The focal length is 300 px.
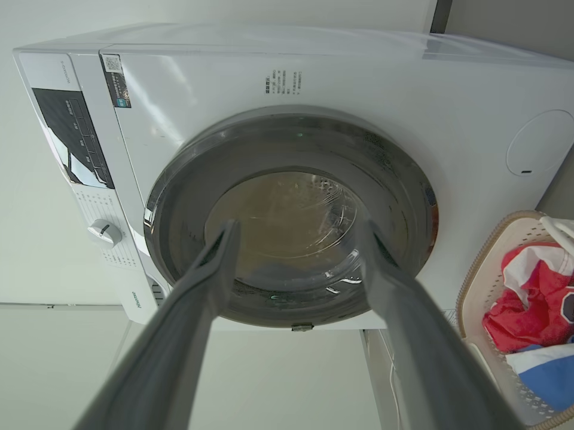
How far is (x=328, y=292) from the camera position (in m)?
0.627

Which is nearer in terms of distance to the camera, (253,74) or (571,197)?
(253,74)

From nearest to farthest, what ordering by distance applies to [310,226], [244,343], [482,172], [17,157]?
1. [482,172]
2. [310,226]
3. [17,157]
4. [244,343]

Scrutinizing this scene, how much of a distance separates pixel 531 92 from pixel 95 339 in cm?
182.1

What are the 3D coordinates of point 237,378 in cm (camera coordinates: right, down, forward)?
(-21.9, 72.2, 129.2)

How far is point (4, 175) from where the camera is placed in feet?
3.684

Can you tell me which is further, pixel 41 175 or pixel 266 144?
pixel 41 175

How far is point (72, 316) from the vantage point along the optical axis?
1520 millimetres

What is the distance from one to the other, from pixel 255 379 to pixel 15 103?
54.88 inches

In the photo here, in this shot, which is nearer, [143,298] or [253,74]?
[253,74]

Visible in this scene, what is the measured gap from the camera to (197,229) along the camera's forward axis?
49.5 cm

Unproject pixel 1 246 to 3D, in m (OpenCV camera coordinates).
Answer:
(-1.325, 0.146, 1.334)

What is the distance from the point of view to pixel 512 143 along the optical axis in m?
0.440

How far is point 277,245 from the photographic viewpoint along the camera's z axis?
607 millimetres

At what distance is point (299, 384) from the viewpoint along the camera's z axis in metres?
1.279

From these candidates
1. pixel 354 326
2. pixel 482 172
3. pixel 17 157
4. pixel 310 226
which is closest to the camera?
pixel 482 172

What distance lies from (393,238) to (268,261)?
0.264 m

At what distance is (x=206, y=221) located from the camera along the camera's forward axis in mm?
496

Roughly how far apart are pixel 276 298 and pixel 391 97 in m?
0.453

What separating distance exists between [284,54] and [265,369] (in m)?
1.327

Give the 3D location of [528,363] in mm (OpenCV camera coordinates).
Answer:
(357, 221, 412)

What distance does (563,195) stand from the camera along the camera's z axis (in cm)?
49.2

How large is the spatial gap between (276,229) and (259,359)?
1.021m
